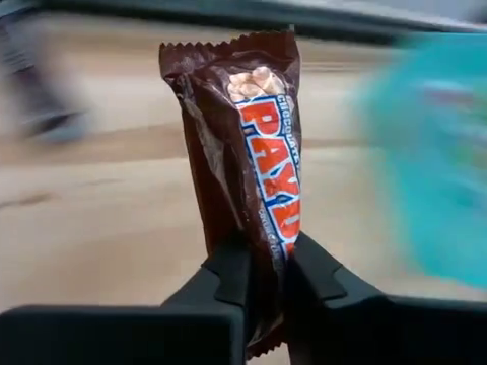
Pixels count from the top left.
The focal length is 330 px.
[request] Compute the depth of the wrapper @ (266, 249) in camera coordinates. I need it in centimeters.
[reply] 8.3 centimeters
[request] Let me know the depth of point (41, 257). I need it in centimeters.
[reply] 16.7 centimeters
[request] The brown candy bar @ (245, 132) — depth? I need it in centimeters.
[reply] 8.4 centimeters
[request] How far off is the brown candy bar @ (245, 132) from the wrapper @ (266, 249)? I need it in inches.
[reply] 1.2 inches
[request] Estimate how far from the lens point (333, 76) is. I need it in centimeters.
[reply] 28.4 centimeters
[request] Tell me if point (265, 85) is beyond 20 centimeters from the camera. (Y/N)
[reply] N
